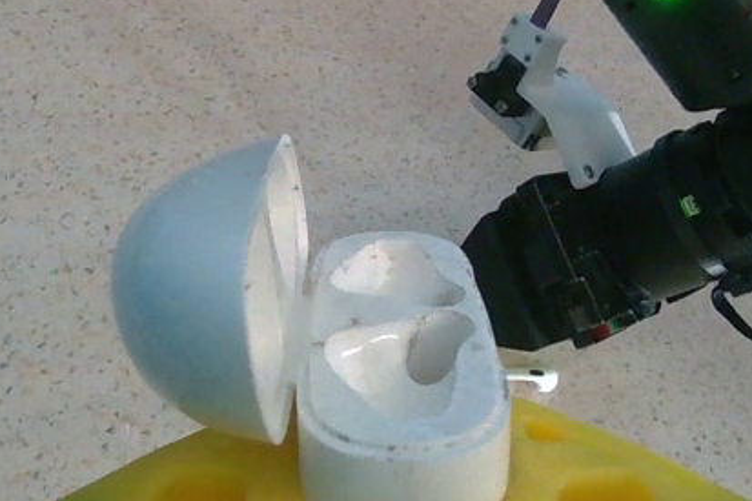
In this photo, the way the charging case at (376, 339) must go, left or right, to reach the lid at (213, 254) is left.
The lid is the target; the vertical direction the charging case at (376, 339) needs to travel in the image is up.
